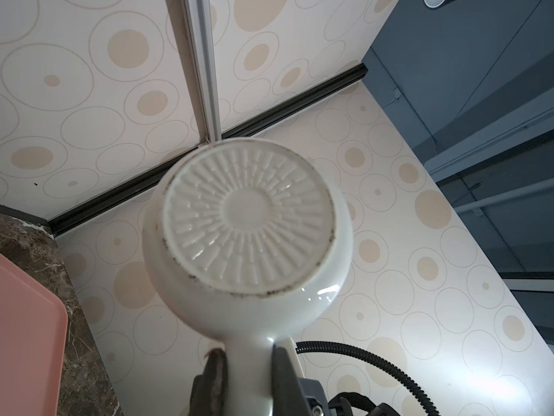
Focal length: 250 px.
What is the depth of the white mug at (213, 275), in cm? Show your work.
Real size: about 6.4 cm
Opposite edges: (143, 243), (312, 320)
Apparent size = sqrt((312 - 143)^2 + (320 - 243)^2) = 186 px
Distance from the camera = focal length * real size / apparent size = 250 * 6.4 / 186 = 8.6 cm
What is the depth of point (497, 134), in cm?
182.8
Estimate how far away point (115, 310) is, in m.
0.604
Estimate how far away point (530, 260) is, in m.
2.337
